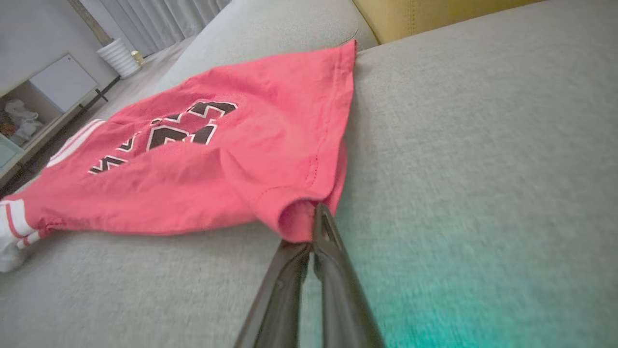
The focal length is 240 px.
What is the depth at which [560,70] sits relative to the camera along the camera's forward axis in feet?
0.486

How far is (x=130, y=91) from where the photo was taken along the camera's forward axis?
7.409ft

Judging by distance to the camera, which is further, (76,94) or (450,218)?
(76,94)

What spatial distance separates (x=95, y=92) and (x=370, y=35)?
2889 mm

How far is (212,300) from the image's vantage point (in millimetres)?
122

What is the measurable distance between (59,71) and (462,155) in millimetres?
3028

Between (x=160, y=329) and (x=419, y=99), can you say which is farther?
(x=419, y=99)

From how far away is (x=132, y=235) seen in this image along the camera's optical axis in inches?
6.81

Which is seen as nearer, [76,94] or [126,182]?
[126,182]

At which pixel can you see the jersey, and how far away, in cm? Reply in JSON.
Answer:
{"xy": [192, 165], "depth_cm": 17.1}

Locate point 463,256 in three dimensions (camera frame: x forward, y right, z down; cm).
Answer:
(9.9, 6.5, 2.7)

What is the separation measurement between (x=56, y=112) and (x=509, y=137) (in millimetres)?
2939

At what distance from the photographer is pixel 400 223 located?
0.115 m

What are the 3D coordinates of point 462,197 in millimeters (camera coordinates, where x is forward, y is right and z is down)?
(114, 74, 2)

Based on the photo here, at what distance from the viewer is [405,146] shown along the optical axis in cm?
14.4

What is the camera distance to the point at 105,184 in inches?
7.85

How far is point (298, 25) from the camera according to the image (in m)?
0.481

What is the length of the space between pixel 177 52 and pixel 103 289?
339.8 cm
